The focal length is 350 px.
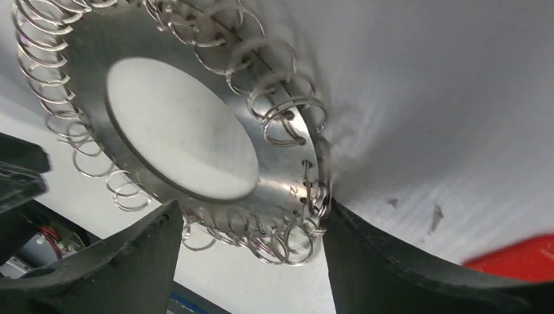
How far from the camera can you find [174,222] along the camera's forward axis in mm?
128

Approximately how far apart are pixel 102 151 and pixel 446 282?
0.214m

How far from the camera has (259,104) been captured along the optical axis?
0.424ft

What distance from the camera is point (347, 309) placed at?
4.27 inches

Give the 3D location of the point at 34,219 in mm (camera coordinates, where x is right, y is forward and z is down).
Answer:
(-289, 388, 75)

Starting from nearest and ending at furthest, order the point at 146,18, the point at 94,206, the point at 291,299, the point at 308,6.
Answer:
the point at 308,6 → the point at 146,18 → the point at 291,299 → the point at 94,206

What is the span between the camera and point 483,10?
84 mm

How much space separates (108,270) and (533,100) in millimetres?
112

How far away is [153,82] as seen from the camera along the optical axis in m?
0.148

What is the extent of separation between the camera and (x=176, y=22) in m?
0.119

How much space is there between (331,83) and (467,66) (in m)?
0.038

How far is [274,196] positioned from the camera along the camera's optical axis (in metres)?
0.163

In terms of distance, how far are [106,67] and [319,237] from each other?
0.422ft

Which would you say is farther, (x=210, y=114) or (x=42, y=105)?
(x=42, y=105)

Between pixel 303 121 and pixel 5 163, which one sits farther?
pixel 5 163

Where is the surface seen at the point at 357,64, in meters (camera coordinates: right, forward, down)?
(0.024, 0.106, -0.028)

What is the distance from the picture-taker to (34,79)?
17.8 cm

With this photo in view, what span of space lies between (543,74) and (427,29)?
0.029 meters

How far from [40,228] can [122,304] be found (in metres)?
0.408

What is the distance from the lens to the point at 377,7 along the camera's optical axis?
93 millimetres

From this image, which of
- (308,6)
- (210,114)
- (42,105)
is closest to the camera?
(308,6)

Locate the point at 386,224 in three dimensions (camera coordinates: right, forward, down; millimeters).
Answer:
(46, 148, 29)

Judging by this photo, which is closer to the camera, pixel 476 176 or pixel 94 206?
pixel 476 176
